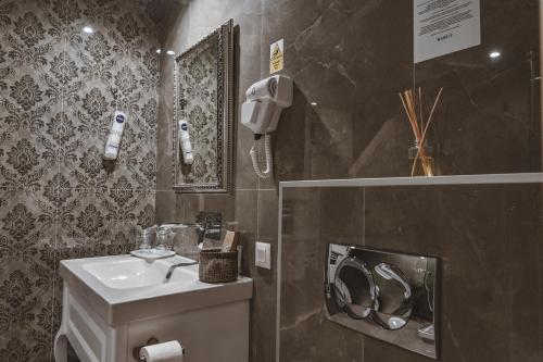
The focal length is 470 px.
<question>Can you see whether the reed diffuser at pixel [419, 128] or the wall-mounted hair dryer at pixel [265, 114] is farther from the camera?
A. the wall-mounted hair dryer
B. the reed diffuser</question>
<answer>A</answer>
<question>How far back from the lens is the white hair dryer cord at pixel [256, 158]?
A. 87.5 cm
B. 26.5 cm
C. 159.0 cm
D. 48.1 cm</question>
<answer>C</answer>
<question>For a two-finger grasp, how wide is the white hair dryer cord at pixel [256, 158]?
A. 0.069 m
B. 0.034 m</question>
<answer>A</answer>
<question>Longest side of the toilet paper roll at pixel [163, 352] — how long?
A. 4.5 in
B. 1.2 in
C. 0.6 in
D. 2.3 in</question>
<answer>A</answer>
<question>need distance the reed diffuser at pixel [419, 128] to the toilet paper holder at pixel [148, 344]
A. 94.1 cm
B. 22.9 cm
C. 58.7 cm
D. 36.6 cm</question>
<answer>A</answer>
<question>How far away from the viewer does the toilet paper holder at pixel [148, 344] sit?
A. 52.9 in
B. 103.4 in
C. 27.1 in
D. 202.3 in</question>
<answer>A</answer>
